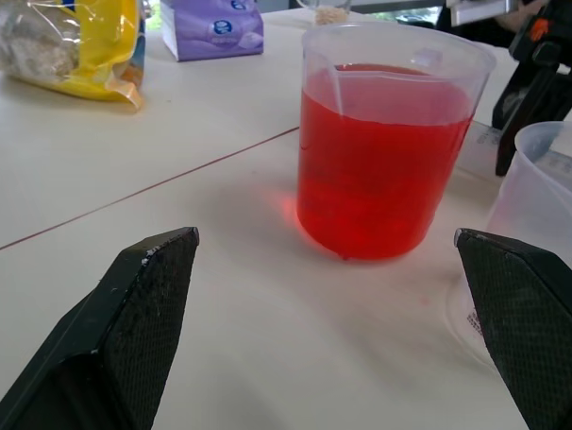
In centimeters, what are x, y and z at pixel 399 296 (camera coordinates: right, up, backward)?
(5.7, -4.1, -18.5)

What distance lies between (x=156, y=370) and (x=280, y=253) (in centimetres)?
13.6

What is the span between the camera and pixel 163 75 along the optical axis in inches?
16.33

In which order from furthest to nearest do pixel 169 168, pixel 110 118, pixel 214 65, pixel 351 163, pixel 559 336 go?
pixel 214 65 → pixel 110 118 → pixel 169 168 → pixel 351 163 → pixel 559 336

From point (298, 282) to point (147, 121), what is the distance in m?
0.22

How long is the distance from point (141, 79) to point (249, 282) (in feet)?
0.92

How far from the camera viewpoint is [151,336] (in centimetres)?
7.0

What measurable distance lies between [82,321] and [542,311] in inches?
3.13

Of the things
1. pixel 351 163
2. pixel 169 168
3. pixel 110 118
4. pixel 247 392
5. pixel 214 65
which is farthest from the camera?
pixel 214 65

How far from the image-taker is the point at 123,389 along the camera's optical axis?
0.06 m

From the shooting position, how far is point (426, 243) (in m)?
0.22

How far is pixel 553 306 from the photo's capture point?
0.06 metres

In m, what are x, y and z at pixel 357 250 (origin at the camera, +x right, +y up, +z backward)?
(0.038, -0.019, -0.197)

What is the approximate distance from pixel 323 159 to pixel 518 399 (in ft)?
0.41

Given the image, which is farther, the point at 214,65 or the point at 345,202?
the point at 214,65

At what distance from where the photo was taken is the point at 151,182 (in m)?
0.25

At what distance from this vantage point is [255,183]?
25.8 centimetres

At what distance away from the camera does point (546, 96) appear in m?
0.21

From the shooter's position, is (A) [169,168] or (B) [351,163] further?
(A) [169,168]

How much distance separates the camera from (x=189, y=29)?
43.3 cm

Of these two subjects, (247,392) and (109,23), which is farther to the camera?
(109,23)

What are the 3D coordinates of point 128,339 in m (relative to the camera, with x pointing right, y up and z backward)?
(-0.026, -0.021, -0.062)

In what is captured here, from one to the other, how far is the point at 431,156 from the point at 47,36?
32.1 centimetres
